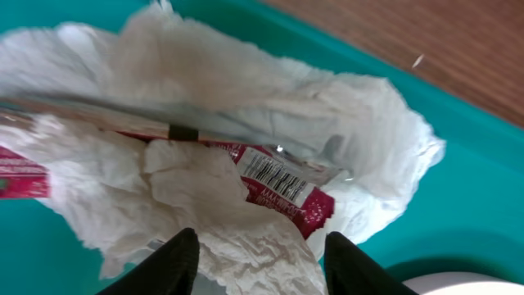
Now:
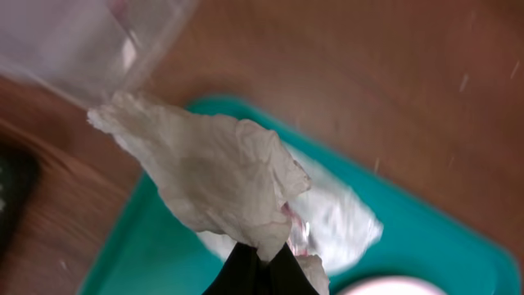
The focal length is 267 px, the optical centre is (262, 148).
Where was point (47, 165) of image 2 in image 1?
out of view
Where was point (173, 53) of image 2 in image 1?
out of view
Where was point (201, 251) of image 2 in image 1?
[65, 251]
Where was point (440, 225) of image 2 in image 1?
out of view
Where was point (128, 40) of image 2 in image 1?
out of view
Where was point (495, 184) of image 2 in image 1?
out of view
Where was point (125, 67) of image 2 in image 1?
out of view
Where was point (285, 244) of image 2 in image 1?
on the gripper
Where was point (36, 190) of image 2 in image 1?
out of view
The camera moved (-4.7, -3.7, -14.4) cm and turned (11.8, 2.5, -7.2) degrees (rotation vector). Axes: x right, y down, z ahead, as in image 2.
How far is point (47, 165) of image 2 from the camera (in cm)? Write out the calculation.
Same point in image 1: out of view, so can't triangulate
Depth ≈ 23.2 cm
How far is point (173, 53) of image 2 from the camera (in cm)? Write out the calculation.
Same point in image 1: out of view, so can't triangulate
Depth ≈ 25.0 cm
